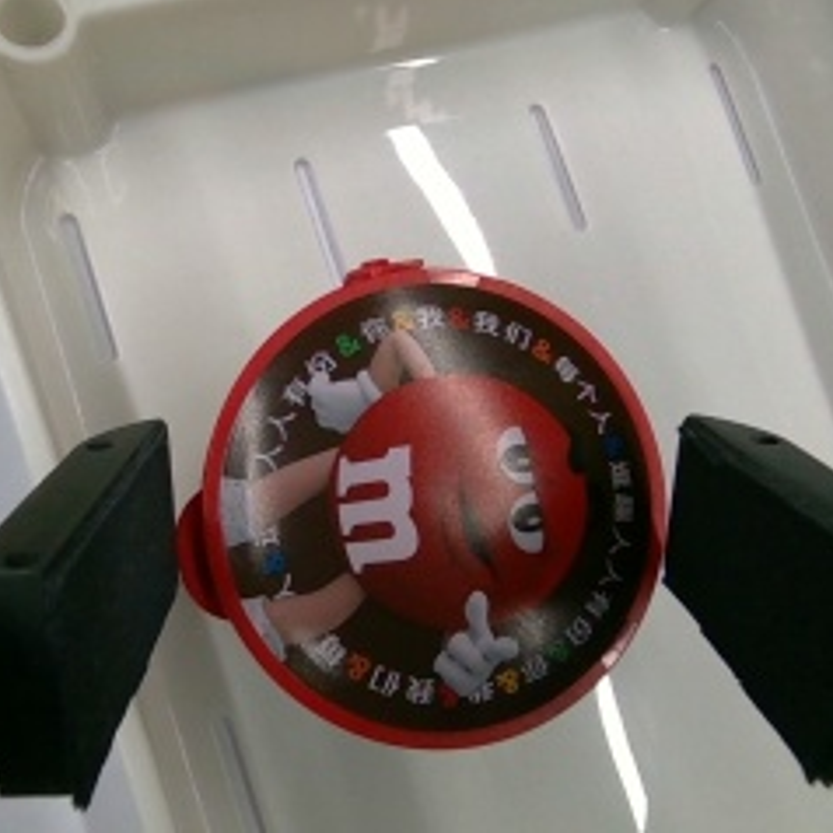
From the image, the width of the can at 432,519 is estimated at 55 mm.
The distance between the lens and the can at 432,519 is 92 mm.
